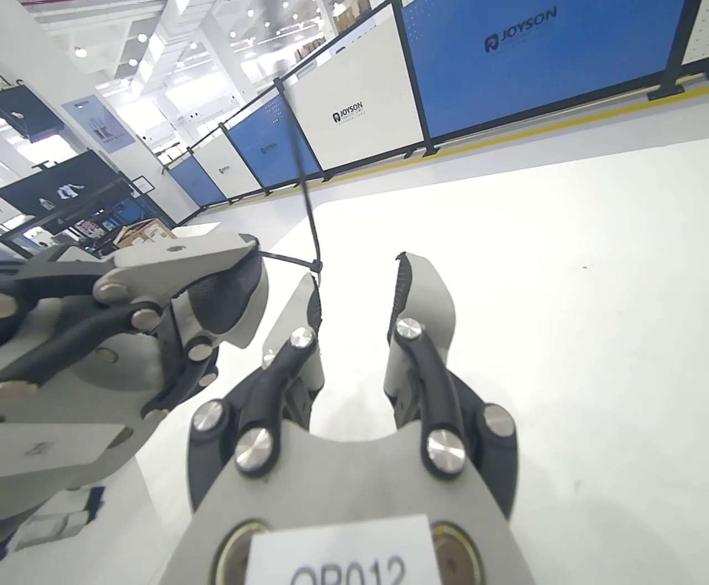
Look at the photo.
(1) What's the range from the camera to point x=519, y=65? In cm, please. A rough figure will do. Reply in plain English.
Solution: Point x=519, y=65 lies at roughly 158 centimeters from the camera.
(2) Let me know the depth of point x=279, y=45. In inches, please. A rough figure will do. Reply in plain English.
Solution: Seen from the camera, point x=279, y=45 lies at a depth of 185 inches.
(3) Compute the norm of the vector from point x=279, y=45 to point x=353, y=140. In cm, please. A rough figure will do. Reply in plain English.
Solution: Point x=353, y=140 lies at a distance from point x=279, y=45 of about 409 centimeters.
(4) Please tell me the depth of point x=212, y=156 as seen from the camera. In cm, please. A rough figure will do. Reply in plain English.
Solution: Point x=212, y=156 is at a depth of 348 centimeters.
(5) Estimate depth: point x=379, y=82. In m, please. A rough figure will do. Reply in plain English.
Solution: The depth of point x=379, y=82 is 2.00 meters.
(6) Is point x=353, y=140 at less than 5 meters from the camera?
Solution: Yes
